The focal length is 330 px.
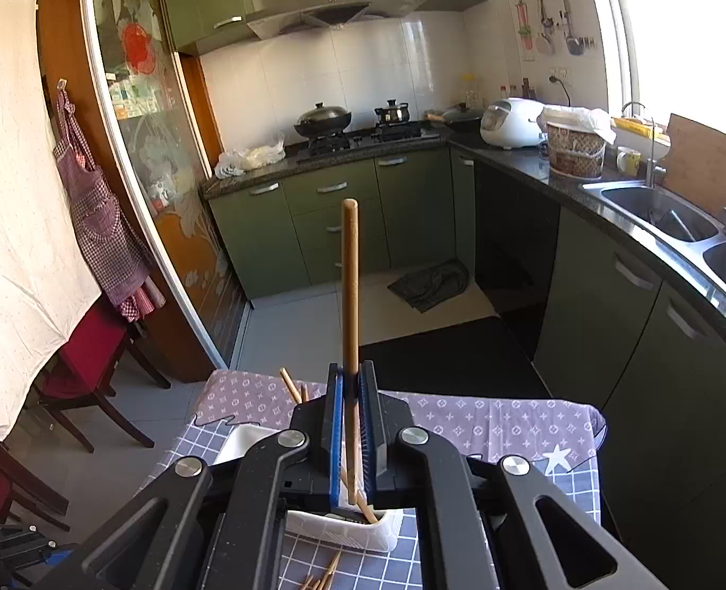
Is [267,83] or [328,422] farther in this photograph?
[267,83]

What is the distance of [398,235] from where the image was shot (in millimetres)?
1779

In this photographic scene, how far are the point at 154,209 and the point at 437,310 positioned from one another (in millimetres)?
1407

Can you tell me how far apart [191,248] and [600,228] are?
1.512 metres

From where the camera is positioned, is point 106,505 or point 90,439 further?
point 90,439

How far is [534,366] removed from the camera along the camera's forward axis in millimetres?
1168

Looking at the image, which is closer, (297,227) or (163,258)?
(163,258)

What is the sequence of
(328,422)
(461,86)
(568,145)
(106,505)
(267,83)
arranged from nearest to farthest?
(328,422) < (568,145) < (106,505) < (267,83) < (461,86)

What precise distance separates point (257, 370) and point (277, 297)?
0.567 m

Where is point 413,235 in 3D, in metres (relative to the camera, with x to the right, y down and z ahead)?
(0.283, -0.332, 1.793)

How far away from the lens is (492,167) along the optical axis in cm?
113.0

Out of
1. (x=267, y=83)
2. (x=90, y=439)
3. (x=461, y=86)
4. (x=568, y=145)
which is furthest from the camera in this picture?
(x=461, y=86)

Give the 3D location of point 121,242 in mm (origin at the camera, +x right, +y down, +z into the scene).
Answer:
(-890, -196, 957)

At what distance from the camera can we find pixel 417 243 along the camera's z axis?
71.96 inches

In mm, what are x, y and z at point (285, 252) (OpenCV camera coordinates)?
(-423, -232, 1749)

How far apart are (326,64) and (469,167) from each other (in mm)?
1111

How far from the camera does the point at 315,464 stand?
0.245 ft

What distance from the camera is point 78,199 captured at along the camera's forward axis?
80.9 cm

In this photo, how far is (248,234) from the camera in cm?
165.0

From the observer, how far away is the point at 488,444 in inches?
13.89

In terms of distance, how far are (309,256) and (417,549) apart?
163.3cm

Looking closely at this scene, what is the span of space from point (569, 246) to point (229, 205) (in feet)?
4.953

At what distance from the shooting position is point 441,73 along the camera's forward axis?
1716mm
